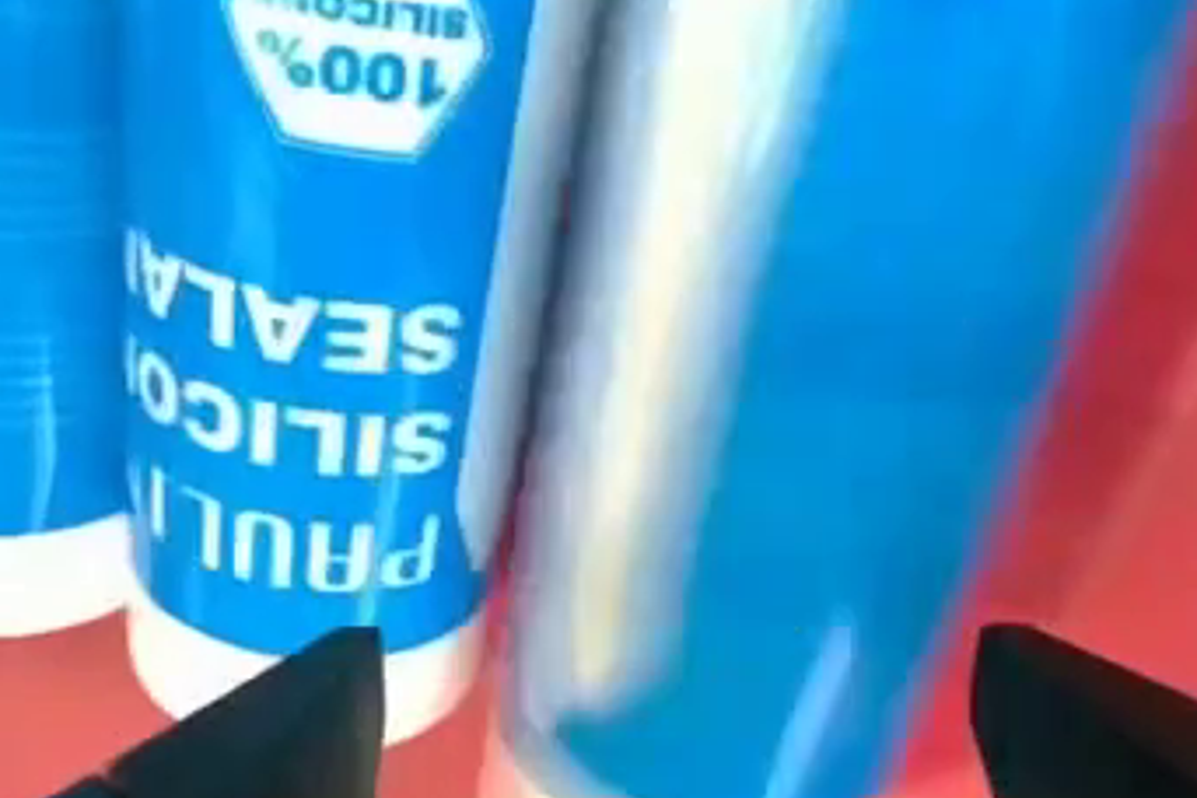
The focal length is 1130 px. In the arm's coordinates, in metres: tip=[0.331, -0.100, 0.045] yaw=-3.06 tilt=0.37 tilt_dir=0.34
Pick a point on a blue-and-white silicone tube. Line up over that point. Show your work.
Blue-and-white silicone tube: at (908, 1)
Spot straight below the gripper: (705, 645)
Error right in the image ≈ 0.012 m
Error up in the image ≈ 0.059 m
Image right, in the arm's axes = (cos(yaw), sin(yaw)) = (cos(-3.06), sin(-3.06)) = (-0.997, -0.082)
Image up, in the arm's axes = (-sin(yaw), cos(yaw)) = (0.082, -0.997)
Move = error right * image right + error up * image up = 0.012 * (-0.997, -0.082) + 0.059 * (0.082, -0.997) = (-0.007, -0.060) m
Goal = tip + move = (0.331, -0.100) + (-0.007, -0.060) = (0.324, -0.160) m
Distance to move = sqrt((-0.007)^2 + (-0.060)^2) = 0.060 m
Lined up to begin with (within 0.02 m)? 0.060 >= 0.02, so no
